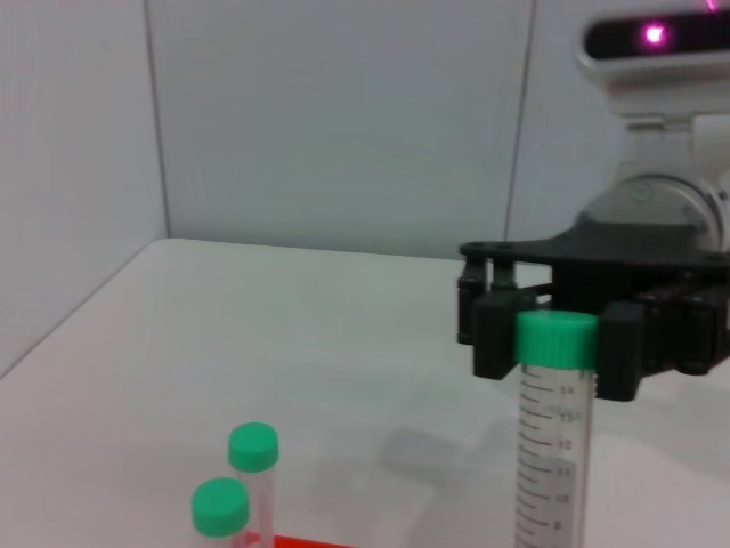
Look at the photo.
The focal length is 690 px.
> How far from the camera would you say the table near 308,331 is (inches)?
I'd estimate 23.4 in.
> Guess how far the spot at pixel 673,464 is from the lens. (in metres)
That's 0.469 m.
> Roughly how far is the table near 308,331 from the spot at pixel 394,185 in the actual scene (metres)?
Somewhere around 0.204 m.
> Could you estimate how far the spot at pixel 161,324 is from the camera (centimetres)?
I'd estimate 59.0 cm.
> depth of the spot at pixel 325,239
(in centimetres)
About 75.4 cm from the camera.
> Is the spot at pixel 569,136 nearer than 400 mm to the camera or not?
No
